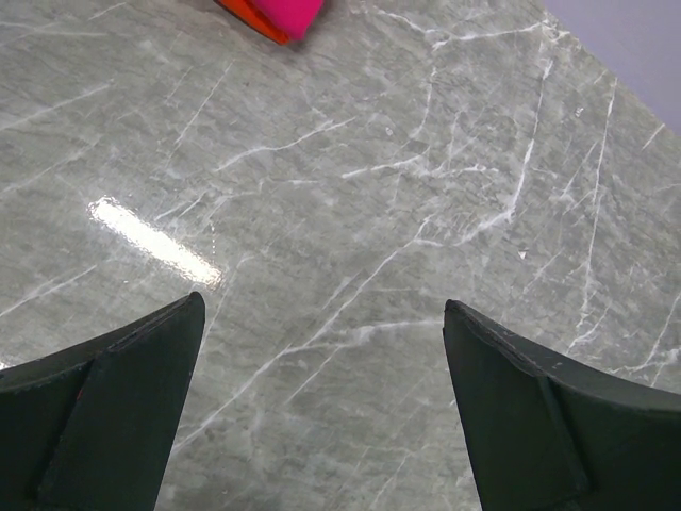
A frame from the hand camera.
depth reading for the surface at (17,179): 0.266 m.
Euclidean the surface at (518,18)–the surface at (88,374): 0.539 m.
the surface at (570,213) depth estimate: 0.441 m.
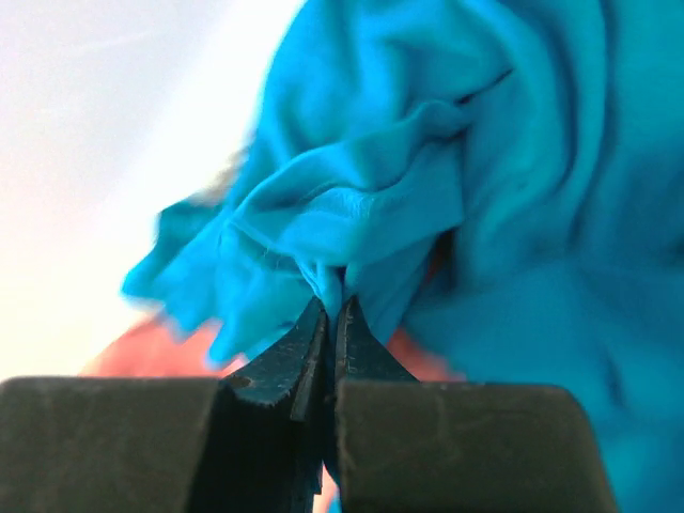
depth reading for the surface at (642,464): 0.132 m.
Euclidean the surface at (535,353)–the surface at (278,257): 0.096 m.
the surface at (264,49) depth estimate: 0.158 m.
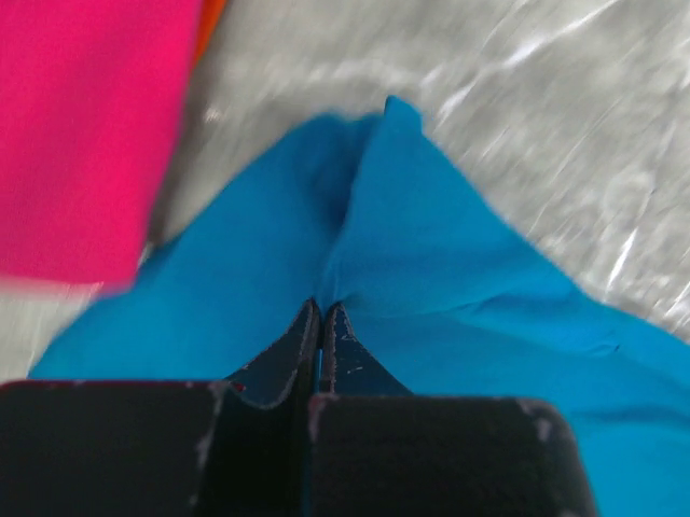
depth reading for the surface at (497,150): 0.211 m.
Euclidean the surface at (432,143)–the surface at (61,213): 0.155 m.
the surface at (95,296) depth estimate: 0.184 m.
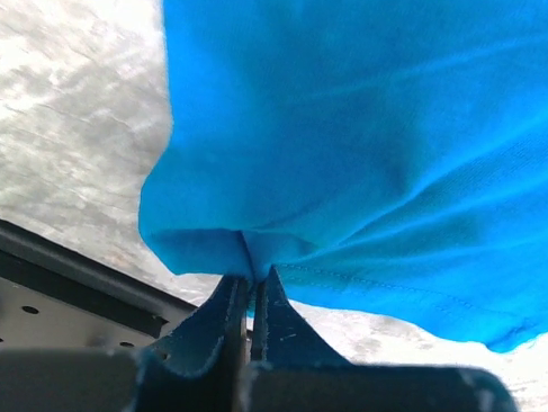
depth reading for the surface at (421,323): 0.165 m.
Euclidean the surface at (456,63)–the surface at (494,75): 0.009 m.
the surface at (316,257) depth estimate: 0.140 m.
